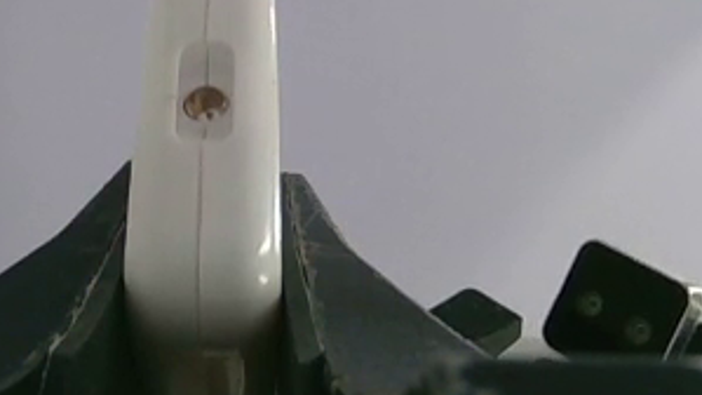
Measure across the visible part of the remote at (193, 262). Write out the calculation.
True size ≈ 1.6 cm
Endpoints: (125, 262), (280, 262)
Size in the image = 280 − 125 = 155 px
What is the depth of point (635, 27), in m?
0.96
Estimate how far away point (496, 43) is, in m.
0.95
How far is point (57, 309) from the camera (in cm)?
8.7
